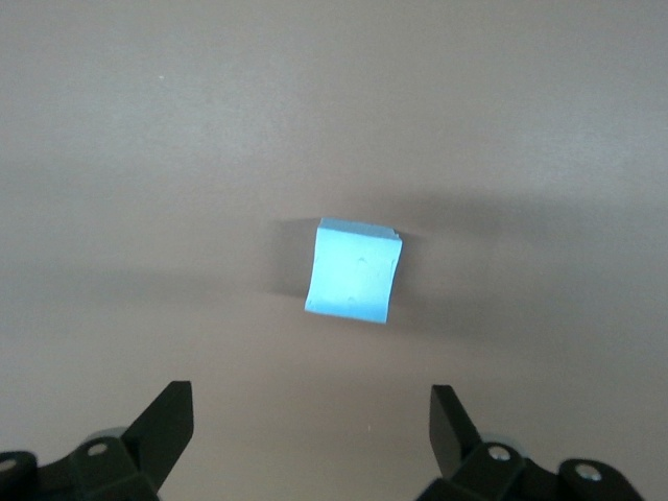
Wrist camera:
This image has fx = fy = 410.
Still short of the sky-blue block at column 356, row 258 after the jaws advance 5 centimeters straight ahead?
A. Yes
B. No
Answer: A
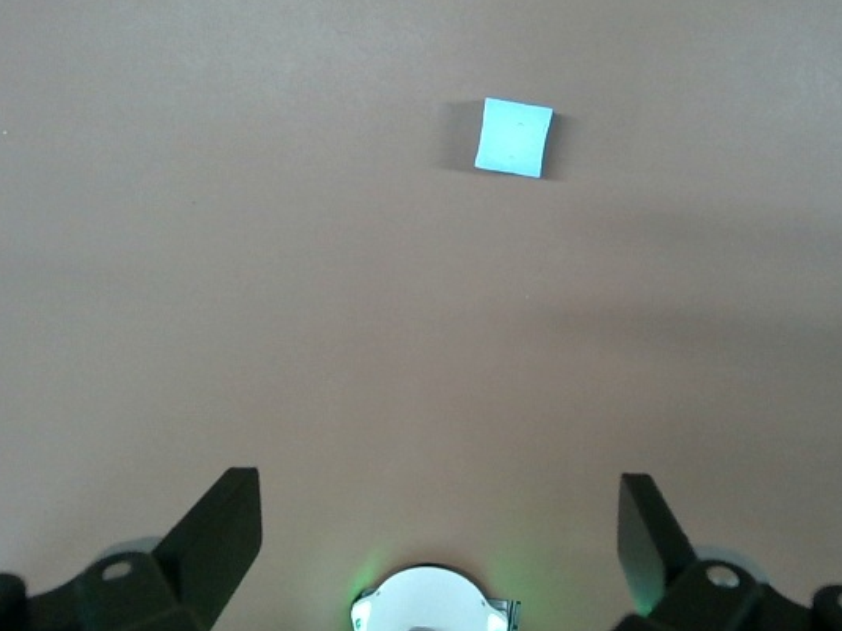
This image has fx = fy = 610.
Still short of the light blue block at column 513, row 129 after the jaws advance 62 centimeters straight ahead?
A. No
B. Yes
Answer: A
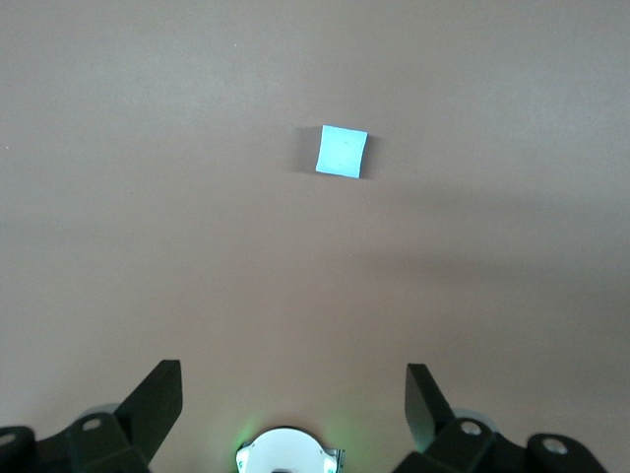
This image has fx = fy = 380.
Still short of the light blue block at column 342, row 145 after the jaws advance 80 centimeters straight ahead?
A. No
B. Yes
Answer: A
